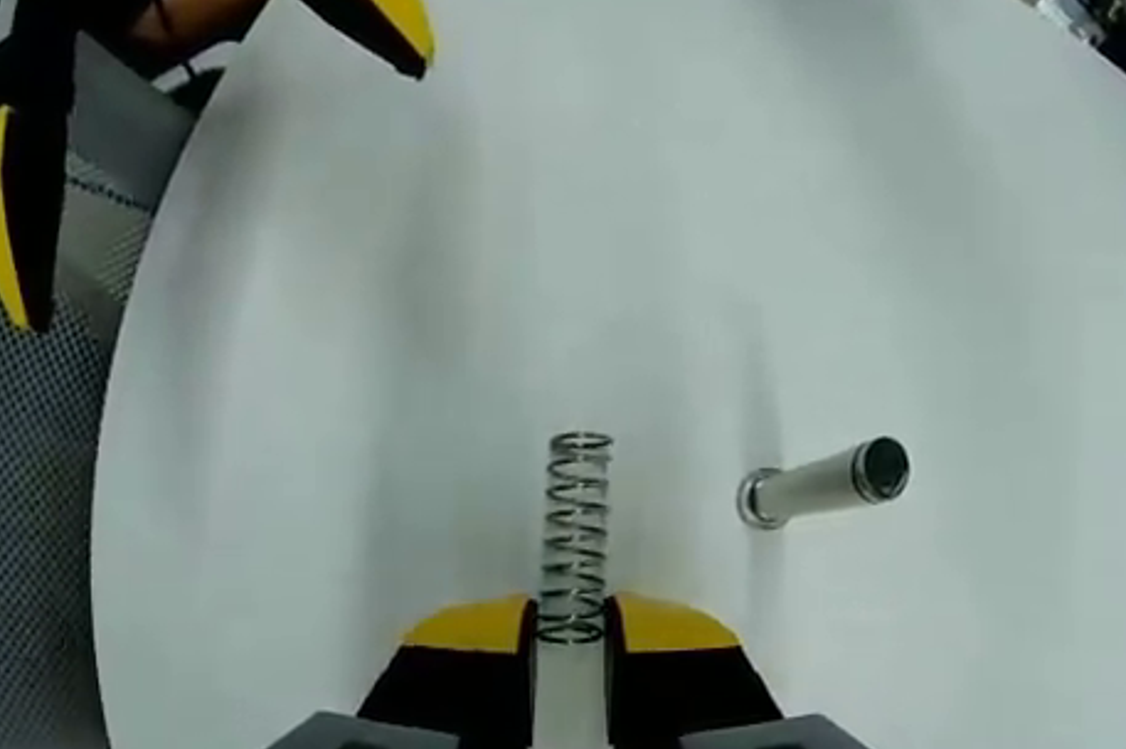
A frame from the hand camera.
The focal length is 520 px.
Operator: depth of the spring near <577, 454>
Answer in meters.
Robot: 0.126
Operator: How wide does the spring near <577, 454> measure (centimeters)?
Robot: 1.5
